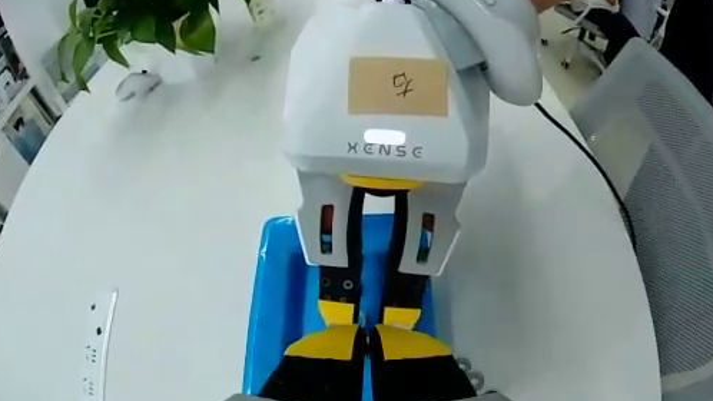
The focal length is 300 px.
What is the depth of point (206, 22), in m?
0.35
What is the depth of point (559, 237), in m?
0.25
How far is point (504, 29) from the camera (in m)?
0.07
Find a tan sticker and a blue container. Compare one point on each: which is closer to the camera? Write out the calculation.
Tan sticker: pixel (395, 86), depth ≈ 7.7 cm
Blue container: pixel (284, 301), depth ≈ 22.7 cm
Depths: 7.7 < 22.7
Closer: tan sticker
